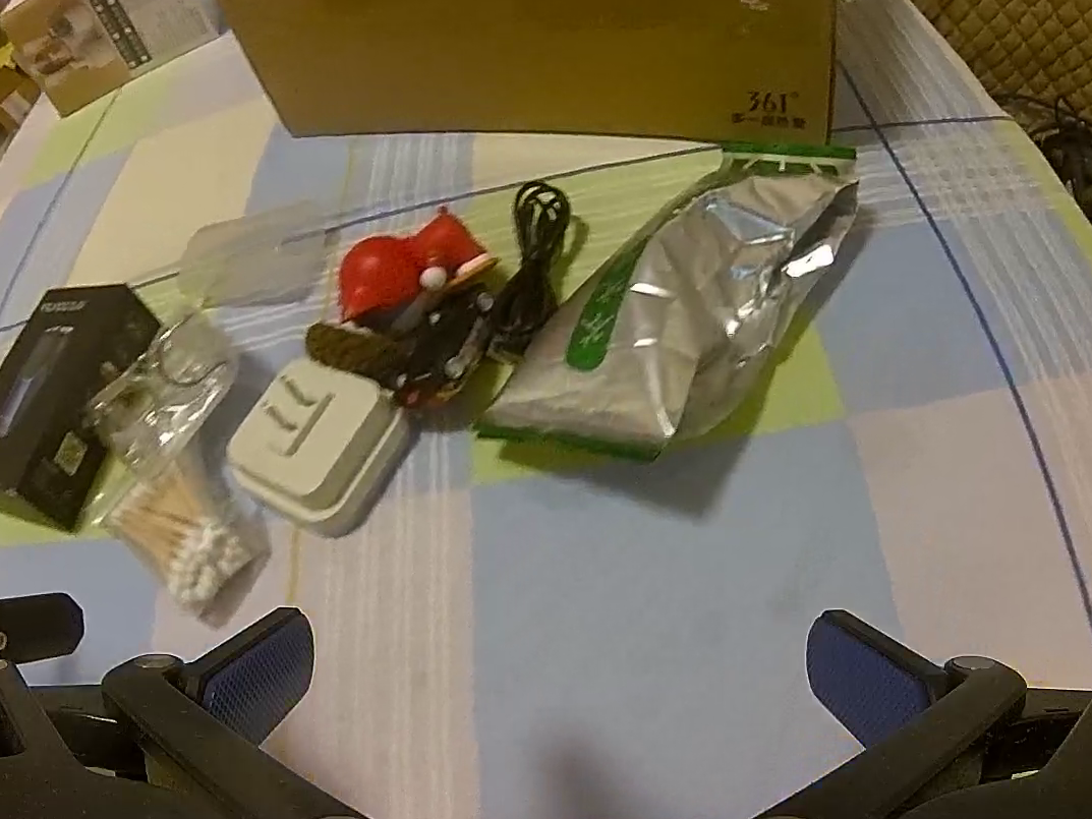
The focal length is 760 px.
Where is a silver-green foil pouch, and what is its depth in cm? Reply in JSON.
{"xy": [666, 339], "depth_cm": 26.3}
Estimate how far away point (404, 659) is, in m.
0.27
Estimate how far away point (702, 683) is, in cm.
24.2
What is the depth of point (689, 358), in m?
0.26
